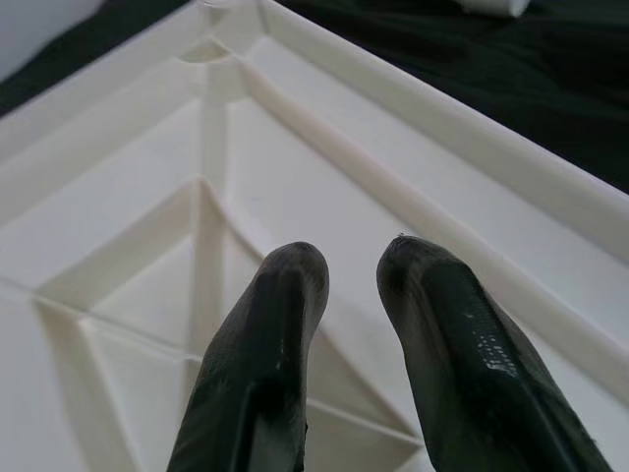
What's the distance to the spot at pixel 539,363 from the camera position (centimetres)? No need to be exact. Leave out the unit.
=> 6
What is the distance between the spot at pixel 539,363 and the spot at pixel 611,260, measured point to point (centimetres)? No need to be exact. Leave out the unit.
=> 9
Give me the depth of the spot at pixel 454,171. [centimetres] No need to be exact. Leave out the unit.
=> 16
Does the spot at pixel 273,53 or the spot at pixel 611,260 sit farther from the camera?
=> spot at pixel 273,53
